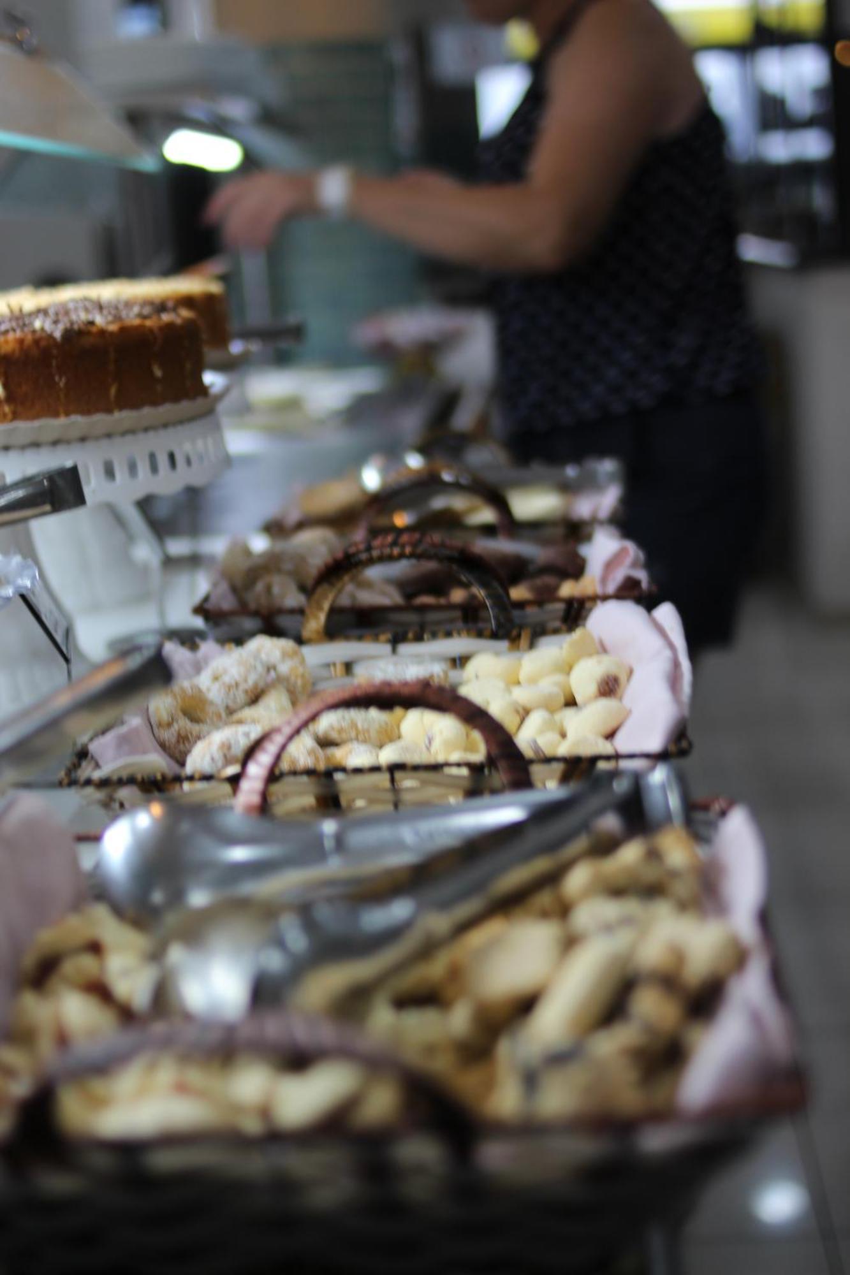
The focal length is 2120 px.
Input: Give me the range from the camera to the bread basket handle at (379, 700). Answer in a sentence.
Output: It's about 1.20 m away.
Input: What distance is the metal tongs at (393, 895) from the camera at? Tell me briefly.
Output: Looks like 1.04 m.
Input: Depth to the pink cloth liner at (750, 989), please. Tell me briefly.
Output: 0.99 m.
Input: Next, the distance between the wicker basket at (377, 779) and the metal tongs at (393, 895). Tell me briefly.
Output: 0.21 m
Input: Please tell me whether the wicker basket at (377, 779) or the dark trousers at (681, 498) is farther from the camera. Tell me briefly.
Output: The dark trousers, by depth.
